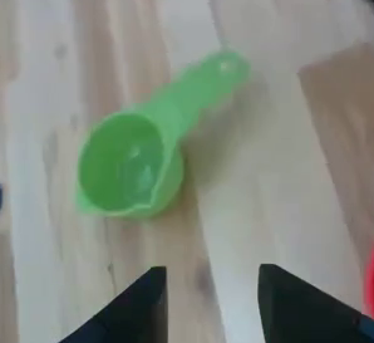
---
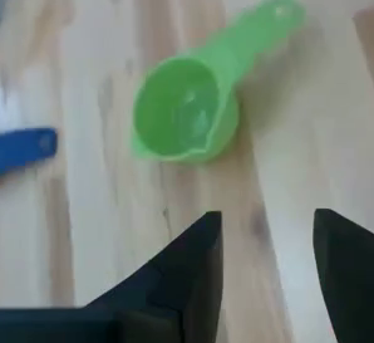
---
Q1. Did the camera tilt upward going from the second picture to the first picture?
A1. yes

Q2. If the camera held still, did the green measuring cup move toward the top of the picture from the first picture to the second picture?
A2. yes

